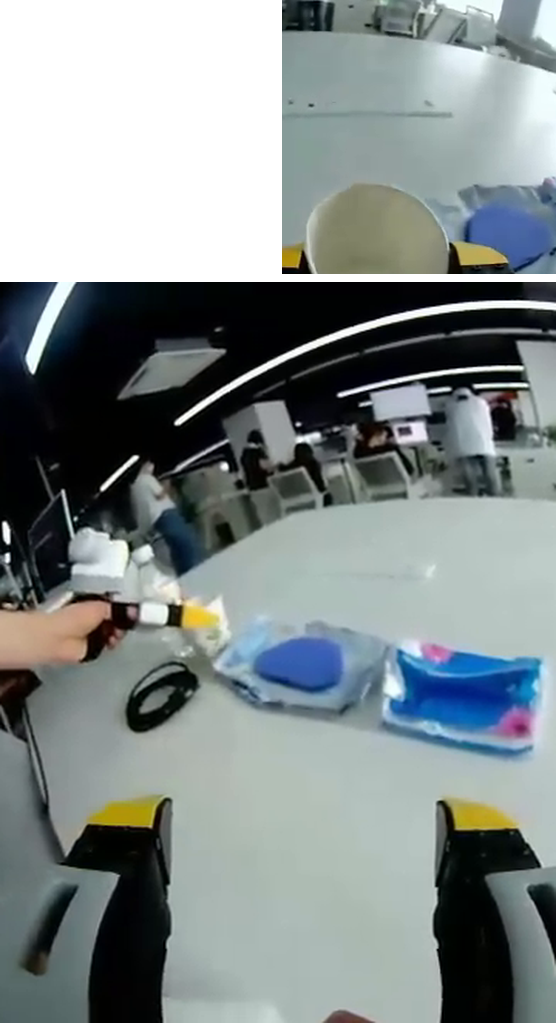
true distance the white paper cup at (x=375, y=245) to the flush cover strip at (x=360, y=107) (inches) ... 10.9
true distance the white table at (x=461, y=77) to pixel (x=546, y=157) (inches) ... 12.6
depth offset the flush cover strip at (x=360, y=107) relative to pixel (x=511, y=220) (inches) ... 5.2
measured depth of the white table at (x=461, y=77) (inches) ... 24.2
